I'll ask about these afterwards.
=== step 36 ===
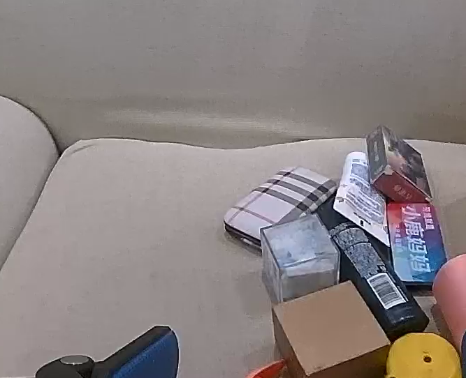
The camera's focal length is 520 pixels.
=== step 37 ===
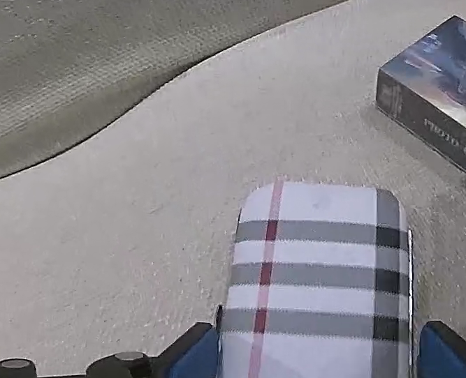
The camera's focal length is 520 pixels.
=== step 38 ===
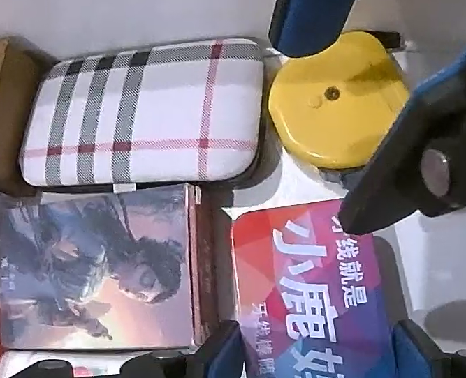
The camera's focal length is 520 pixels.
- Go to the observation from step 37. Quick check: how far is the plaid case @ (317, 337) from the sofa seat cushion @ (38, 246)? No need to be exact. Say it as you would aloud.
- Thirteen centimetres
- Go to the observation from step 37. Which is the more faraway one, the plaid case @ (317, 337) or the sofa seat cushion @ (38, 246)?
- The sofa seat cushion
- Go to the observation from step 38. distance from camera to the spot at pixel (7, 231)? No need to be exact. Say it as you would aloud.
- Twenty centimetres
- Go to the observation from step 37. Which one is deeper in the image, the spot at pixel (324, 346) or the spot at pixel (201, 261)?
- The spot at pixel (201, 261)
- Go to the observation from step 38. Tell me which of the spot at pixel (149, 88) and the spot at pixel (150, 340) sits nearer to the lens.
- The spot at pixel (150, 340)
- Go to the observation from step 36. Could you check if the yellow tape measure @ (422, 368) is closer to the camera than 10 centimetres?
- No
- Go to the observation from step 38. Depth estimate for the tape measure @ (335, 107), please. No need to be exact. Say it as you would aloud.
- Seventeen centimetres
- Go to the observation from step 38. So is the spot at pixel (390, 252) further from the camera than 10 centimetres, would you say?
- Yes
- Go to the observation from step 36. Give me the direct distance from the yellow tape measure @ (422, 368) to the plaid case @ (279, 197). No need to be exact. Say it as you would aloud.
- Nineteen centimetres
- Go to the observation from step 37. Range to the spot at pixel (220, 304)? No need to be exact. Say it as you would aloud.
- Nineteen centimetres
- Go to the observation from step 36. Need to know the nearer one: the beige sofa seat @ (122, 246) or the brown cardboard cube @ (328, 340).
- The brown cardboard cube
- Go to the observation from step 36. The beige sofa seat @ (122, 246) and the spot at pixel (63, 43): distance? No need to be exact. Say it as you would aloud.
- Twenty-six centimetres
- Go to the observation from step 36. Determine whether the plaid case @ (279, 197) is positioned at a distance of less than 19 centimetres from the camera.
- No
